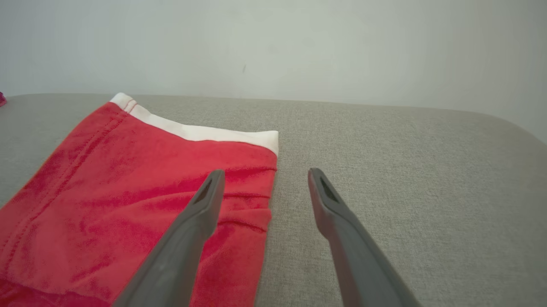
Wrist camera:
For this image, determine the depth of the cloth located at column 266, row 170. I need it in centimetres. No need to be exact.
18 cm.
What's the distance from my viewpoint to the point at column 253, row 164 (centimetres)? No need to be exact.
17 cm.
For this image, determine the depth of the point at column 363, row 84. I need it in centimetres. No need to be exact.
46 cm.
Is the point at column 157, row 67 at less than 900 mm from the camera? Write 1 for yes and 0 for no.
1
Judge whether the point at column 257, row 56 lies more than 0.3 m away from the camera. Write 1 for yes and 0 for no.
1
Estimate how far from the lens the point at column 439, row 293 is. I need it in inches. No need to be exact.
5 in.
